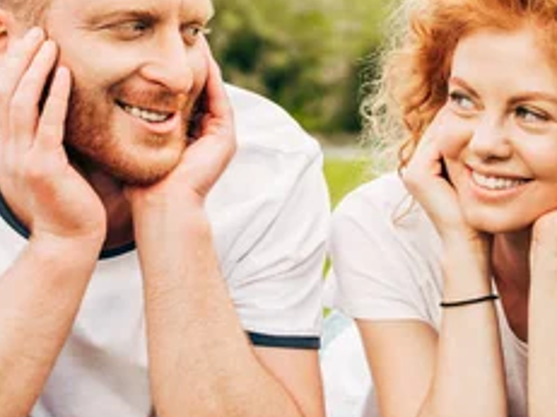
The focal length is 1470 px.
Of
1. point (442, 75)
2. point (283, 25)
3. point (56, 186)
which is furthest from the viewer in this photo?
point (283, 25)

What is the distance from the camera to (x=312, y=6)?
15026 mm

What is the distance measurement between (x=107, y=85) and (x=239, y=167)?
20.1 inches

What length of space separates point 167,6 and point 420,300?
95cm

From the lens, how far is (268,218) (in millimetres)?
3544

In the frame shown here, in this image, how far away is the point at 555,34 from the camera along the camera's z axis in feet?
11.4

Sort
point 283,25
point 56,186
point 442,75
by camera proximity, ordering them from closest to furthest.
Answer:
point 56,186 → point 442,75 → point 283,25

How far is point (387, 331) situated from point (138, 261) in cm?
62

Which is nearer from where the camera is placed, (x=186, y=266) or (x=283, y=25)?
(x=186, y=266)

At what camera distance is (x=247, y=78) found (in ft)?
49.5

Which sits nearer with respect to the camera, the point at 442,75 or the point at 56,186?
the point at 56,186

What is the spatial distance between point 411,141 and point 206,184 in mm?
740

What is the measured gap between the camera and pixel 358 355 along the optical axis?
4313 millimetres

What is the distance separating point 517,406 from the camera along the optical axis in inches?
146

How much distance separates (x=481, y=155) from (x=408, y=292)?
39 centimetres

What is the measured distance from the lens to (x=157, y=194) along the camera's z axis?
131 inches

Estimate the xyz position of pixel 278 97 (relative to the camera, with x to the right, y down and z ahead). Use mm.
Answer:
(4, -1165, 15514)

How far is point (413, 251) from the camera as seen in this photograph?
3652 millimetres

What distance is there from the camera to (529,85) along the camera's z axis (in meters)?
3.46

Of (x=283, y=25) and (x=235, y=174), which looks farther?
(x=283, y=25)

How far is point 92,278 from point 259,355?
1.43ft

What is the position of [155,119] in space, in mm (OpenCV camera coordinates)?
(-279, -203, 3387)

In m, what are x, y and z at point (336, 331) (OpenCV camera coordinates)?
(0.18, 0.38, 4.58)
